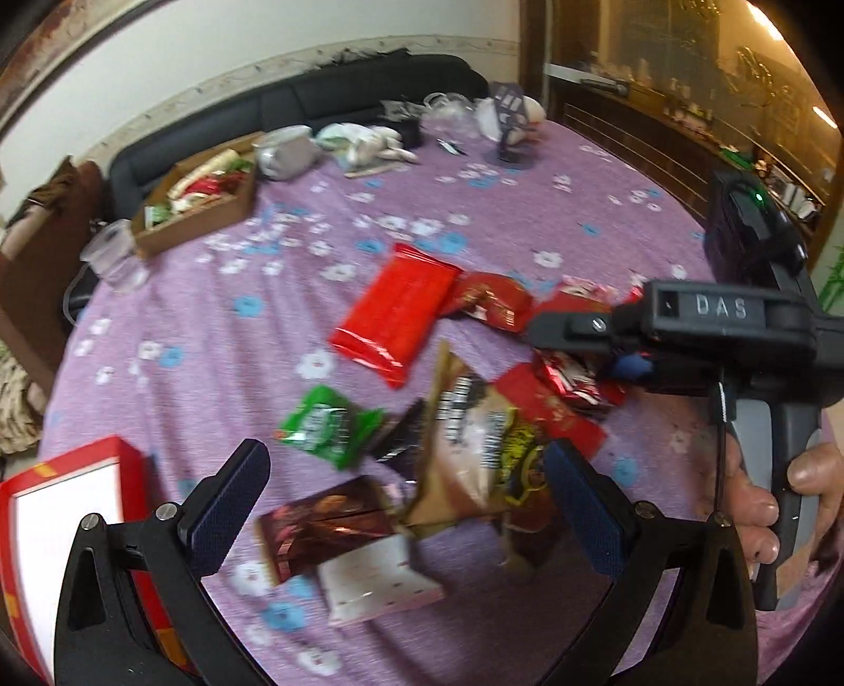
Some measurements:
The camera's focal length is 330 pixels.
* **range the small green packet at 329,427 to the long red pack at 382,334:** 2.7 inches.
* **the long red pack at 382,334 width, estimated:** 2.0 inches.
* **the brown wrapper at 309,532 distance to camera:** 5.1 inches.
